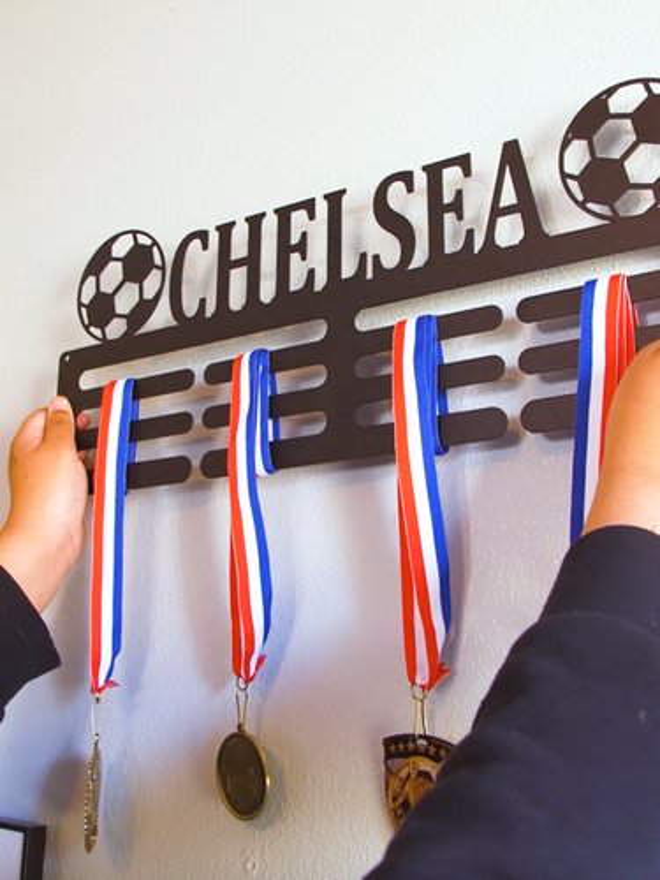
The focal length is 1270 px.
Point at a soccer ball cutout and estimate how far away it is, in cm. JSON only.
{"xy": [122, 286], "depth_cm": 80.9}
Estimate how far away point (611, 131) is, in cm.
67.3
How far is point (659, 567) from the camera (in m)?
0.51
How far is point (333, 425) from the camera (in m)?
0.70
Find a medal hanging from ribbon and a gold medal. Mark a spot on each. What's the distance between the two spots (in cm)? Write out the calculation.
Medal hanging from ribbon: pixel (419, 555), depth ≈ 64.4 cm
Gold medal: pixel (242, 766), depth ≈ 69.6 cm
Difference in the image plane ≈ 15.3 cm
Depth difference = 69.6 − 64.4 = 5.2 cm
Total distance = √(difference in the image plane² + depth difference²) = √(15.3² + 5.2²) = 16.2 cm
